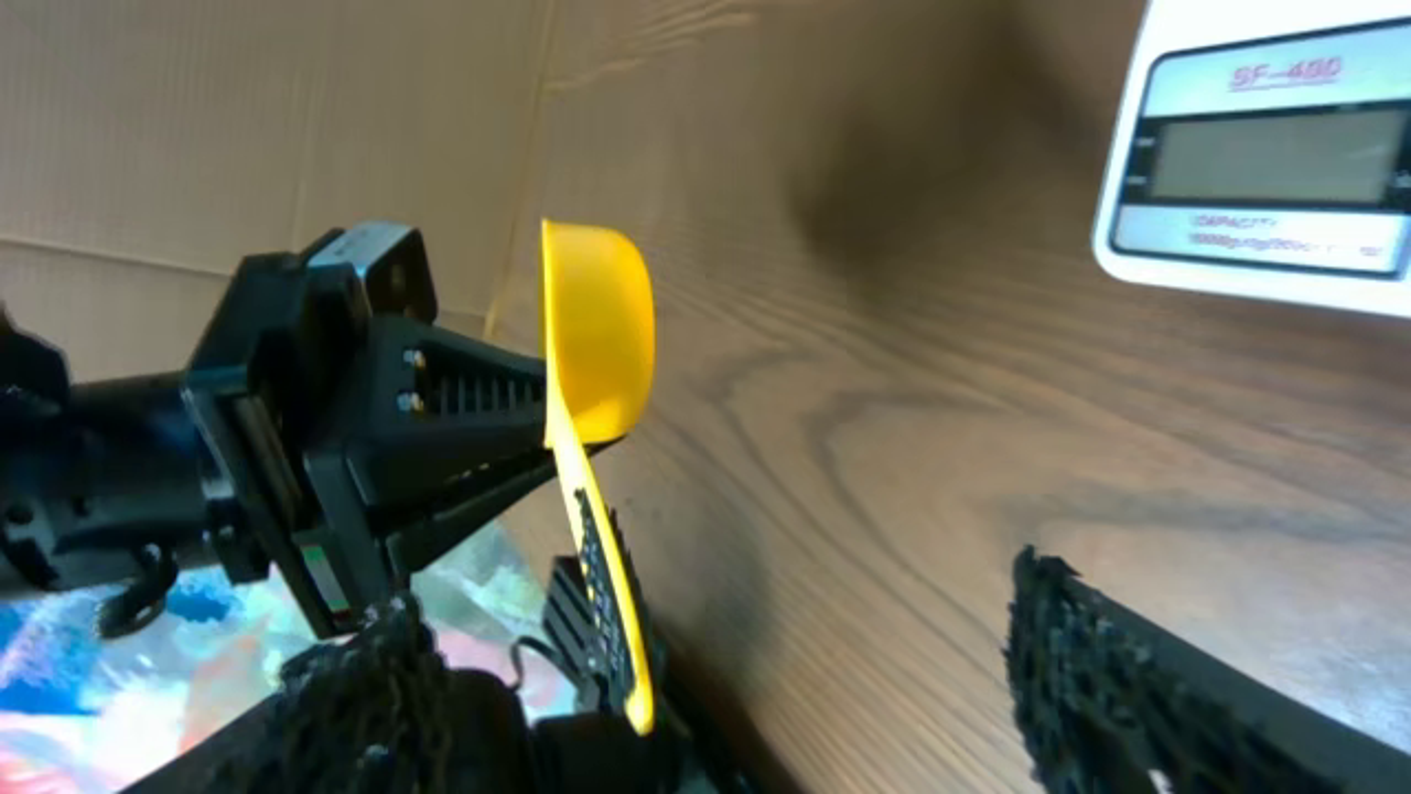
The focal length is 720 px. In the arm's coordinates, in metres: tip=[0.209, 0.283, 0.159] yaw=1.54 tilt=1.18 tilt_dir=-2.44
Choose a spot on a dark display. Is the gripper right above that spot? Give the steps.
Dark display: at (1319, 155)
Spot straight below the gripper: (1268, 648)
Error right in the image ≈ 0.044 m
Error up in the image ≈ 0.109 m
Image right, in the arm's axes = (cos(yaw), sin(yaw)) = (cos(1.54), sin(1.54)) = (0.031, 1.000)
Image up, in the arm's axes = (-sin(yaw), cos(yaw)) = (-1.000, 0.031)
Move = error right · image right + error up · image up = 0.044 · (0.031, 1.000) + 0.109 · (-1.000, 0.031) = (-0.108, 0.047) m
New position = tip + move = (0.209, 0.283) + (-0.108, 0.047) = (0.101, 0.330) m
Distance to move = √((-0.108)² + 0.047²) = 0.118 m
Lined up (within 0.02 m)? 0.118 ≥ 0.02, so no
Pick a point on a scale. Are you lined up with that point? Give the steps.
Scale: at (1257, 184)
Spot straight below the gripper: (1268, 648)
Error right in the image ≈ 0.031 m
Error up in the image ≈ 0.110 m
Image right, in the arm's axes = (cos(yaw), sin(yaw)) = (cos(1.54), sin(1.54)) = (0.031, 1.000)
Image up, in the arm's axes = (-sin(yaw), cos(yaw)) = (-1.000, 0.031)
Move = error right · image right + error up · image up = 0.031 · (0.031, 1.000) + 0.110 · (-1.000, 0.031) = (-0.109, 0.034) m
New position = tip + move = (0.209, 0.283) + (-0.109, 0.034) = (0.100, 0.317) m
Distance to move = √((-0.109)² + 0.034²) = 0.114 m
Lined up (within 0.02 m)? 0.114 ≥ 0.02, so no
